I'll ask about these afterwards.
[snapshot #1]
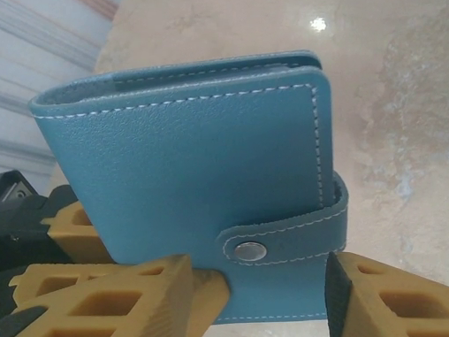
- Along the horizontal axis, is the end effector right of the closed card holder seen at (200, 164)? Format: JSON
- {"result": true}
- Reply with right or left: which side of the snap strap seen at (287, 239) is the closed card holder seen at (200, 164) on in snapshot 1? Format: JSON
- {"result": "left"}
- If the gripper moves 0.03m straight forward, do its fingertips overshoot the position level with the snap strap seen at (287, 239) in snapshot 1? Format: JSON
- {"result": true}
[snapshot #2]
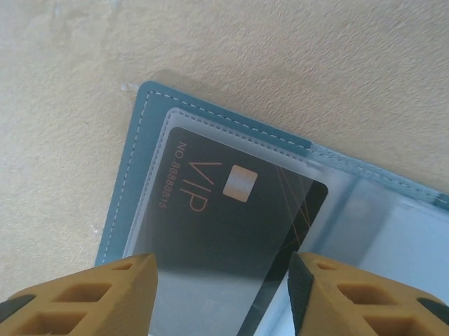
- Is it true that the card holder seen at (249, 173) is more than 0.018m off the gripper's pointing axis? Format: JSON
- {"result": true}
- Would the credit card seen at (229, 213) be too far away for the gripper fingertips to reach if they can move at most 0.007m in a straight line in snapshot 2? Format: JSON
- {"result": true}
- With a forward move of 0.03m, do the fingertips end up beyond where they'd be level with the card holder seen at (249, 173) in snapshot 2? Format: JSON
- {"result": true}
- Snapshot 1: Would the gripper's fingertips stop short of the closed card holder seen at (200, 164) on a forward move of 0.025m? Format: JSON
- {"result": false}
